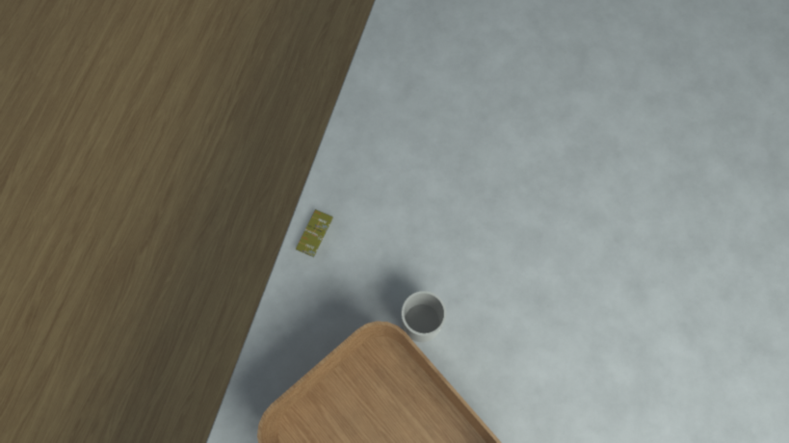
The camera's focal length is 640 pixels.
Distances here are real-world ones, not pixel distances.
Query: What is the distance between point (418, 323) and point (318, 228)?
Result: 24.2 cm
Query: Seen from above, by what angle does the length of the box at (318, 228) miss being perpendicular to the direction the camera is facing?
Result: 66 deg
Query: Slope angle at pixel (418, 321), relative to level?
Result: 0 deg
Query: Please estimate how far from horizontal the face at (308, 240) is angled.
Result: 0 deg
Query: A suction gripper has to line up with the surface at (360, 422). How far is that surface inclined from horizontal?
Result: 0 deg
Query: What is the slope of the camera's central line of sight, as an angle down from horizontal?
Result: 73 deg
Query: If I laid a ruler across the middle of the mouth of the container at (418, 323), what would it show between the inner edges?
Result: 6.3 cm
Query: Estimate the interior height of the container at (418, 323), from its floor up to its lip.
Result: 9.2 cm
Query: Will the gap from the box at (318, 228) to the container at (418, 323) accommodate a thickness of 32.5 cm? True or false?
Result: False
